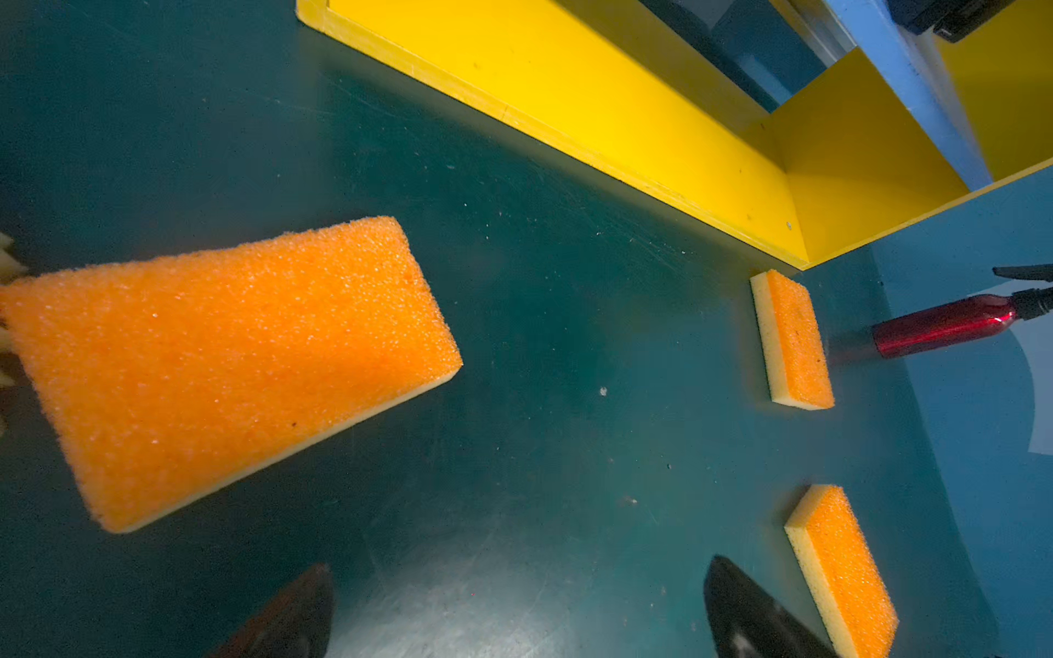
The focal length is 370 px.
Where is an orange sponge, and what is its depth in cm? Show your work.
Position in the image: (199, 362)
Opposite edges: (192, 254), (285, 456)
Size in pixels = √((285 − 192)² + (456 − 254)²) = 222 px
Physical size ≈ 6.8 cm
Distance from the camera = focal length × physical size / size in pixels = 370 × 6.8 / 222 = 11.3 cm
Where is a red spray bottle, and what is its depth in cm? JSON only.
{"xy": [952, 330], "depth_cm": 43.5}
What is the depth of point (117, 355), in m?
0.105
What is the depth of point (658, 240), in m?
0.288
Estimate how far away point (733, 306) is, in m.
0.324
